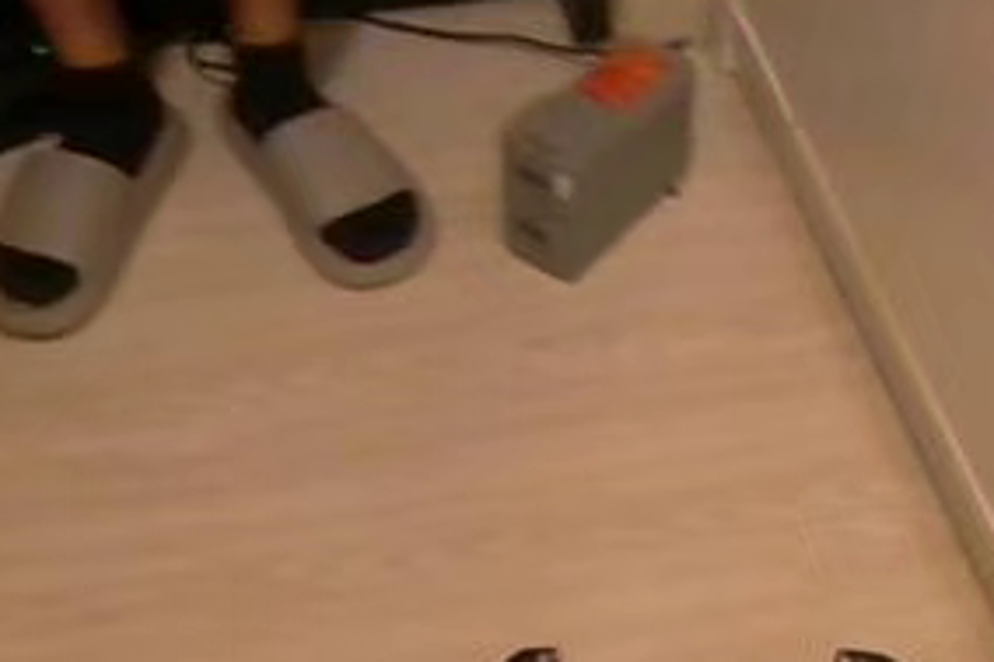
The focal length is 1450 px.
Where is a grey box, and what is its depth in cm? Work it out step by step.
Location: (600, 152)
Edges: (506, 232), (691, 67)
Apparent size = √((691 - 506)² + (232 - 67)²) = 248 px
Real size ≈ 19.7 cm
Depth = focal length × real size / apparent size = 1450 × 19.7 / 248 = 115.2 cm
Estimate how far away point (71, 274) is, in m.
1.11
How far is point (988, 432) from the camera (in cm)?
91.5
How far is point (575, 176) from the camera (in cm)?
108.0
